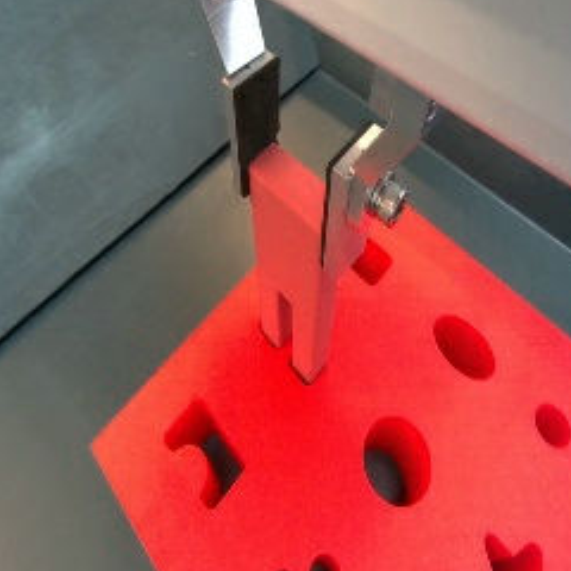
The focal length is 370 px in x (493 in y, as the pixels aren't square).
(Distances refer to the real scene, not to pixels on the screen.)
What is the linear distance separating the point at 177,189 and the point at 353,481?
24.5 cm

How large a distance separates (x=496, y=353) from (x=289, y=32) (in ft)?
1.023

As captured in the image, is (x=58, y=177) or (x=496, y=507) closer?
(x=496, y=507)

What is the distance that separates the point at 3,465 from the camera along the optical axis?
0.778 ft

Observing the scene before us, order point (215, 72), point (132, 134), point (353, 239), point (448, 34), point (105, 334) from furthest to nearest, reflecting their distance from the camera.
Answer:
point (215, 72), point (132, 134), point (105, 334), point (353, 239), point (448, 34)

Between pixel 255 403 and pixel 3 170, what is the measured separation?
237 mm

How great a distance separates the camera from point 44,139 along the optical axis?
0.286m

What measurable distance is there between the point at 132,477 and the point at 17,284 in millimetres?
169

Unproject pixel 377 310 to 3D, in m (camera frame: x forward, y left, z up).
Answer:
(0.230, -0.056, -0.012)

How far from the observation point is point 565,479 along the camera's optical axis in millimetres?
189

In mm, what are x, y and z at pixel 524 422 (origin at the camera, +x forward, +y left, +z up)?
(201, -129, -55)

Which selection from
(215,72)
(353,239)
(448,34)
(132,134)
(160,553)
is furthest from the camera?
(215,72)

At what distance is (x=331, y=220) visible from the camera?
0.116 m

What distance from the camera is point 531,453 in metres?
0.194

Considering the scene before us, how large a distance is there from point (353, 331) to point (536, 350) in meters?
0.107

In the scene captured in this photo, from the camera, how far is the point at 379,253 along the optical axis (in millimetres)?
254

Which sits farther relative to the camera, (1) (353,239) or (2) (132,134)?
(2) (132,134)

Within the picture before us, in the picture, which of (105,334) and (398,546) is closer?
(398,546)

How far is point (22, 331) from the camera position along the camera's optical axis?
0.909ft

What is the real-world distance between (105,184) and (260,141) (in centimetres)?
21.6

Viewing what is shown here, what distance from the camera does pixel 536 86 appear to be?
0.061m

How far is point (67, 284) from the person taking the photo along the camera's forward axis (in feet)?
0.967

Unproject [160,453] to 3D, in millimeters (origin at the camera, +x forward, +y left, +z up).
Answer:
(194, 66, -67)
